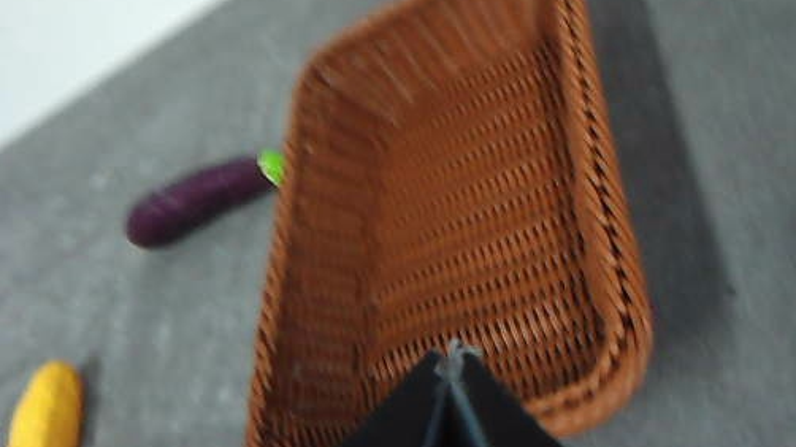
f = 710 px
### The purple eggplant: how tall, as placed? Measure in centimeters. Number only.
3.9

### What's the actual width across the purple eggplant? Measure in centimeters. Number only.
3.6

